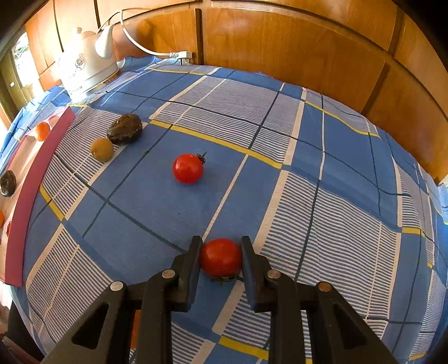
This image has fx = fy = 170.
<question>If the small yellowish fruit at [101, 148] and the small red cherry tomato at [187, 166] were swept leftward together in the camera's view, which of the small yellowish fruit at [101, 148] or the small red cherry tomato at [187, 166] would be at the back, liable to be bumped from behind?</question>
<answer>the small red cherry tomato</answer>
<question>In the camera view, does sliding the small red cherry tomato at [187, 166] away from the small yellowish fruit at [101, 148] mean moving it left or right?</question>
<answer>right</answer>
